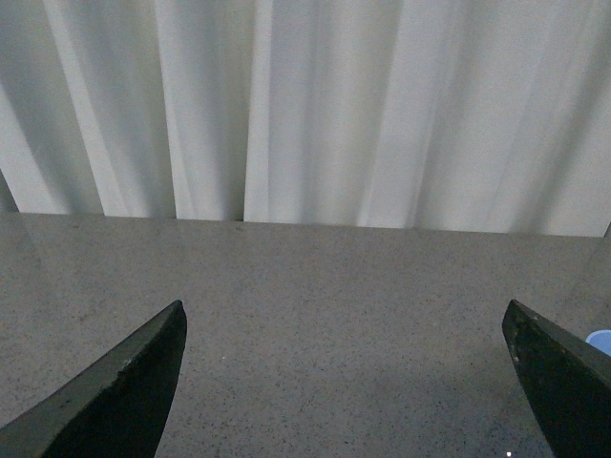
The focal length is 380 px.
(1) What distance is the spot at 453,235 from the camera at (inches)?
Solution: Maybe 25.7 inches.
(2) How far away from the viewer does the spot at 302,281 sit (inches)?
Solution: It's 21.1 inches away.
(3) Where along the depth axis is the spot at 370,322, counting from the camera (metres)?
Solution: It's about 0.468 metres away.
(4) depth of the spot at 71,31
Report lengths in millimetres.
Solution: Maybe 500 millimetres.
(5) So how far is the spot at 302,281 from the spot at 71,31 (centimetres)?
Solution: Looks like 45.6 centimetres.
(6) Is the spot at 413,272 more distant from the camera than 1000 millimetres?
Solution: no
